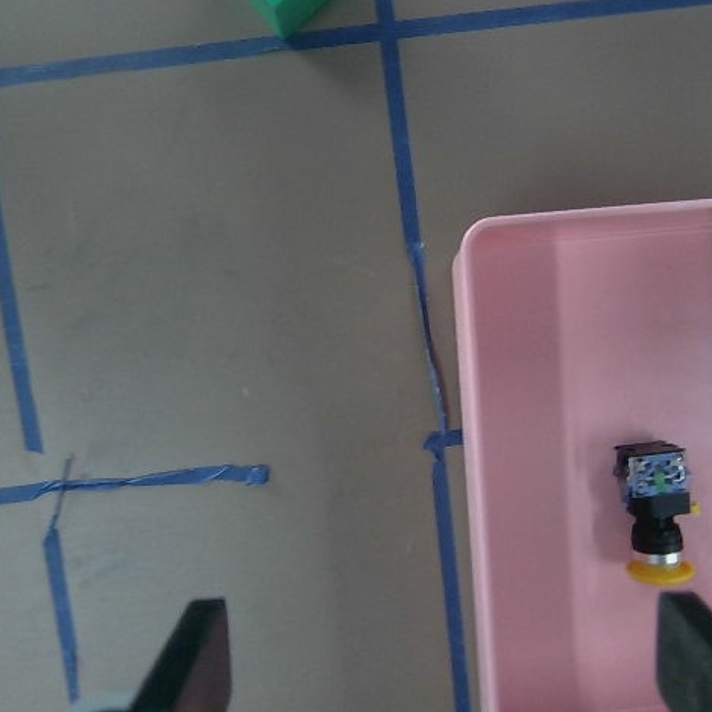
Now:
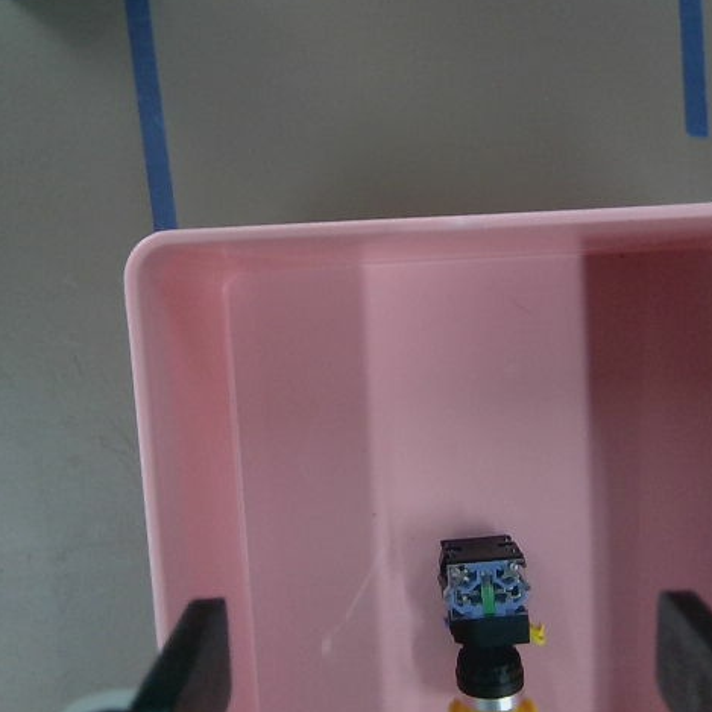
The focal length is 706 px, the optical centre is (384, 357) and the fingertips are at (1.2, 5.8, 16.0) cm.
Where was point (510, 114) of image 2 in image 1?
[662, 127]
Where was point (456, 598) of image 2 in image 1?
[637, 482]
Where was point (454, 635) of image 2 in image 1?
[631, 511]
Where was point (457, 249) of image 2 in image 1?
[625, 228]
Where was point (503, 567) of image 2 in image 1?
[670, 458]
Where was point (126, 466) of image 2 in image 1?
[383, 398]
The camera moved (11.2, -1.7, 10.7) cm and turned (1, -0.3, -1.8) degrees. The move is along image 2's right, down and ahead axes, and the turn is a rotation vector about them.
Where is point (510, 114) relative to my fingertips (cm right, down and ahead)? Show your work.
Match in image 1: (662, 127)
Lens distortion: small
Corrected for the turn = (662, 127) rotated by (-1, 0.3, 1.8) degrees = (672, 149)
Parallax in x = 672 - 510 = 162 px
Pixels from centre = 672 - 384 = 288 px
Depth = (focal length * move right - pixels from centre * move ahead) / parallax = (706 * 11.2 - 288 * 10.7) / 162 = (7907.2 - 3081.6) / 162 = 4825.6 / 162 = 29.8 cm
Right of the camera = (x - centre x) * depth / focal length = (510 - 384) * 29.8 / 706 = 5.3 cm
Down from the camera = (y - centre y) * depth / focal length = (114 - 357) * 29.8 / 706 = -10.3 cm
Offset = (right, down, depth) - fingertips = (5.3, -10.3, 29.8) - (1.2, 5.8, 16.0) = (4.1, -16.1, 13.8) cm
Between the fingers? no
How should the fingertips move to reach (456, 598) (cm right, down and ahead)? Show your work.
Match in image 1: (637, 482)
Lens distortion: small
Corrected for the turn = (637, 482) rotated by (-1, 0.3, 1.8) degrees = (638, 503)
Parallax in x = 638 - 456 = 182 px
Pixels from centre = 638 - 384 = 254 px
Depth = (focal length * move right - pixels from centre * move ahead) / parallax = (706 * 11.2 - 254 * 10.7) / 182 = (7907.2 - 2717.8) / 182 = 5189.4 / 182 = 28.5 cm
Right of the camera = (x - centre x) * depth / focal length = (456 - 384) * 28.5 / 706 = 2.9 cm
Down from the camera = (y - centre y) * depth / focal length = (598 - 357) * 28.5 / 706 = 9.7 cm
Offset = (right, down, depth) - fingertips = (2.9, 9.7, 28.5) - (1.2, 5.8, 16.0) = (1.7, 3.9, 12.5) cm
Between the fingers? no
